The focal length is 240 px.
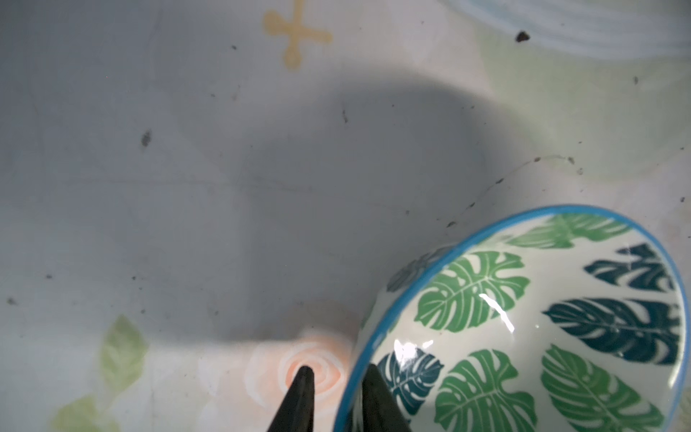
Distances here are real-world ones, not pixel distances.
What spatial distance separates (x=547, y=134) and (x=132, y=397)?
0.213 meters

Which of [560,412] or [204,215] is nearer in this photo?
[204,215]

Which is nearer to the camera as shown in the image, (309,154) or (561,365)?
(309,154)

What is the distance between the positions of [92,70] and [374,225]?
0.354ft

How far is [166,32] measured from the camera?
0.256 feet

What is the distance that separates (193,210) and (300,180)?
4.1 centimetres

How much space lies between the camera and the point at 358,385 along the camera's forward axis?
73 millimetres

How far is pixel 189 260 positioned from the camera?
93 millimetres

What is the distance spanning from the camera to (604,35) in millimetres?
109

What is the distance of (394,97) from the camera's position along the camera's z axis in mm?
96

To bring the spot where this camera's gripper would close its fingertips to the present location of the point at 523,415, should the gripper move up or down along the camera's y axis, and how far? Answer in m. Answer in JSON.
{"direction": "down", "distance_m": 0.037}

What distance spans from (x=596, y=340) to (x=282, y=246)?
147mm

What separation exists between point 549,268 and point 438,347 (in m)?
0.063

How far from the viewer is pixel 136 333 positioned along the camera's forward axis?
0.094m

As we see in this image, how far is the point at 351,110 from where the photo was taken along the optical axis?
0.094 m

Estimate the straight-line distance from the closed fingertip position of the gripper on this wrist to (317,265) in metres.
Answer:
0.037

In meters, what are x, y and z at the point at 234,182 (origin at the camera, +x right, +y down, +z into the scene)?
(-0.039, -0.016, 0.091)

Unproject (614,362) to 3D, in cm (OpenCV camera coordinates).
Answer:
(12.6, 5.7, 10.9)

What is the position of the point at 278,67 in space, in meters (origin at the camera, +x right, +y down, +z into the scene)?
(-0.022, -0.054, 0.086)

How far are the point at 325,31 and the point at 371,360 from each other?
0.107m

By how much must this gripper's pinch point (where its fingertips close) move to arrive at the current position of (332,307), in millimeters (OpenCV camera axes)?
(-3, -17, 14)

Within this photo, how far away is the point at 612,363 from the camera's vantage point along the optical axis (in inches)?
4.32

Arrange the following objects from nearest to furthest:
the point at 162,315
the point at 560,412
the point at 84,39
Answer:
the point at 84,39 → the point at 162,315 → the point at 560,412

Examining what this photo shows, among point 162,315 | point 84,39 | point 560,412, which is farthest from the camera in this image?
point 560,412

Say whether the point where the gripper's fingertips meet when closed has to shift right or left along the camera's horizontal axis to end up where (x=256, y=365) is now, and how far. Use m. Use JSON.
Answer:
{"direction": "left", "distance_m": 0.037}

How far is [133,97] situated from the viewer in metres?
0.080
